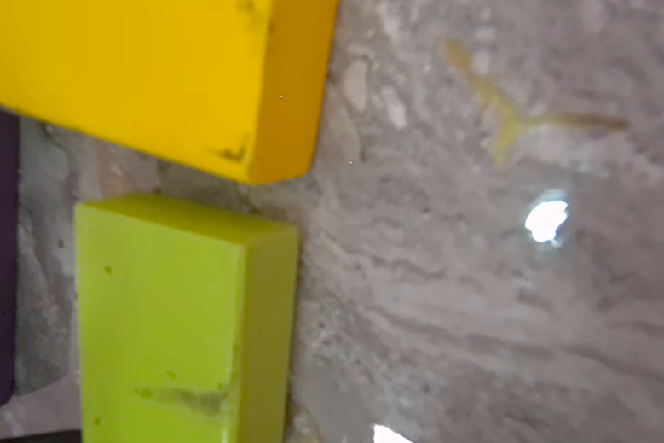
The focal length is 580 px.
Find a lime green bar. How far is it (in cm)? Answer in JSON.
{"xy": [186, 274], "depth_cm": 7.4}
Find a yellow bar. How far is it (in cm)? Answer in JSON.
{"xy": [112, 0], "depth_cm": 6.9}
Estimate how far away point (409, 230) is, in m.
0.073
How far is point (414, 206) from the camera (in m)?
0.072
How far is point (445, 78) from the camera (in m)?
0.067
